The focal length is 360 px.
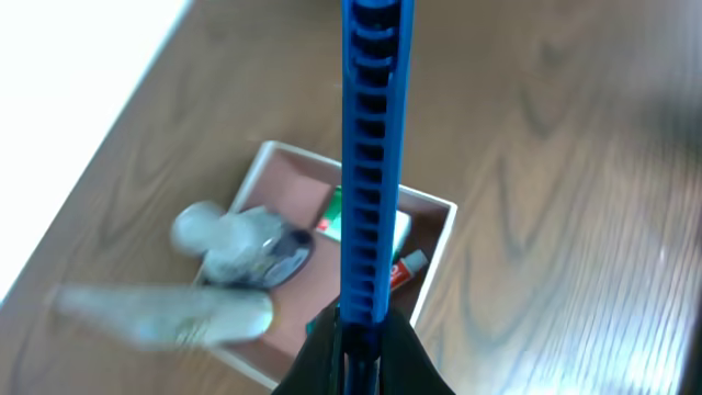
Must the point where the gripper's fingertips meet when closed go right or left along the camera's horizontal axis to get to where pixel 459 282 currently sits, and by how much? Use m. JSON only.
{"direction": "right", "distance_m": 0.107}

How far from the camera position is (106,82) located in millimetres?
494

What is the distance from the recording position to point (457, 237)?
37.5 cm

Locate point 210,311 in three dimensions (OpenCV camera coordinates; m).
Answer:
(-0.106, 0.083, 0.260)

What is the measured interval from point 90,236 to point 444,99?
49.1 cm

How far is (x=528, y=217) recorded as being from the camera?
36.6cm

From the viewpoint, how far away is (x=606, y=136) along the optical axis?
0.375m

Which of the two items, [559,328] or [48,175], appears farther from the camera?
[48,175]

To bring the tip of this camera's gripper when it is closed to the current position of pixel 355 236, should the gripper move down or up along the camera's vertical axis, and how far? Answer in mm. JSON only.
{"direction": "up", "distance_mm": 26}

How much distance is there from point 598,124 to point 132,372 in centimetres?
58.7

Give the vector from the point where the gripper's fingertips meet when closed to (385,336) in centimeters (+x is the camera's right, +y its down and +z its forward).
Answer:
(0.8, -0.5, -2.0)

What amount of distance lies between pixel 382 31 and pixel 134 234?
499mm

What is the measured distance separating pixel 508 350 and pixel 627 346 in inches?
4.04

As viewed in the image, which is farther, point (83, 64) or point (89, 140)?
point (89, 140)

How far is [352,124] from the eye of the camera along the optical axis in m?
0.063

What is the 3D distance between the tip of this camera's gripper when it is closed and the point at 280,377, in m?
0.235

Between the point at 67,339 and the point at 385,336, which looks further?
the point at 67,339

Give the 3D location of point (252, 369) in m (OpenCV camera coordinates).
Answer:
(-0.082, 0.138, 0.286)

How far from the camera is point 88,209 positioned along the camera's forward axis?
0.484 meters

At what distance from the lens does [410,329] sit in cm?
7.8

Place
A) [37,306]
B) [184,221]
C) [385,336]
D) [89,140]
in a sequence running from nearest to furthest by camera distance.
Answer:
[385,336] < [184,221] < [37,306] < [89,140]

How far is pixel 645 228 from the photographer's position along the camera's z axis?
34.2cm

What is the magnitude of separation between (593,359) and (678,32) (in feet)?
1.203

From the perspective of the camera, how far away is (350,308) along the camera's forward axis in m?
0.079

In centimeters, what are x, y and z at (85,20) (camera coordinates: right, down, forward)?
(-33.8, -22.4, 44.3)

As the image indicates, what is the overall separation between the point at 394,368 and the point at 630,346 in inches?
14.38

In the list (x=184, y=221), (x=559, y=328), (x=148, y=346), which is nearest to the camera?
(x=184, y=221)
